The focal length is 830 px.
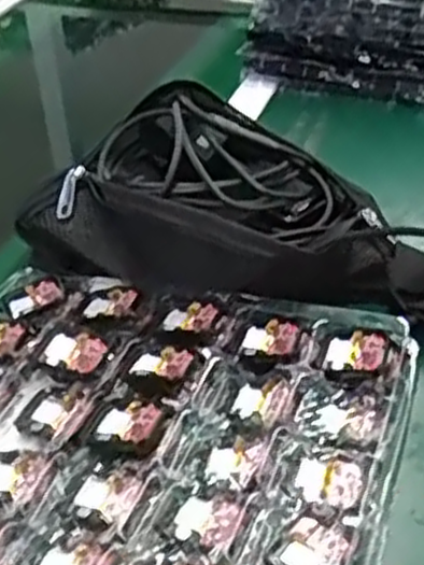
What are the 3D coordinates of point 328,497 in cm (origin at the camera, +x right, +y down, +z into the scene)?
(6.1, 11.3, 42.9)

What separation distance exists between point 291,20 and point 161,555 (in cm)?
65.7

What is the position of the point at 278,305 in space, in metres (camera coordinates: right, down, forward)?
(0.044, 0.015, 0.544)

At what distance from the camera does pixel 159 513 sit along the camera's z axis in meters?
0.43

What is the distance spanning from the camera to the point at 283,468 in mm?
448

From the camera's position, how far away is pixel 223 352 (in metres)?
0.52

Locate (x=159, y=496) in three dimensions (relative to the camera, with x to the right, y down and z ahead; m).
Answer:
(-0.027, 0.113, 0.434)

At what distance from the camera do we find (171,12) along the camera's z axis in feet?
4.28

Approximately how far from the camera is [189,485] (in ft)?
1.45

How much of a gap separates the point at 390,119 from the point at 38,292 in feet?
1.57

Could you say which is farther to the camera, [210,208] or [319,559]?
[210,208]

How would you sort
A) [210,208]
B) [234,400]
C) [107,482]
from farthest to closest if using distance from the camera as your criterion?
1. [210,208]
2. [234,400]
3. [107,482]

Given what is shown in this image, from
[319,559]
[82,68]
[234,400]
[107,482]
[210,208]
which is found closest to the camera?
[319,559]

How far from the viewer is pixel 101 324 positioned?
0.54 meters

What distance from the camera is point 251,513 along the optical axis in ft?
1.38

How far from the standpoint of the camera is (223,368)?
0.52 m

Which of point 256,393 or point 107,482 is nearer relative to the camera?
point 107,482

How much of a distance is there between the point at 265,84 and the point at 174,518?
620 millimetres

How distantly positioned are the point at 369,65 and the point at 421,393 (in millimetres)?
485

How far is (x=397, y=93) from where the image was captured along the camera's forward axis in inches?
34.81

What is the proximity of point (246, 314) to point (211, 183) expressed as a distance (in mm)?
91
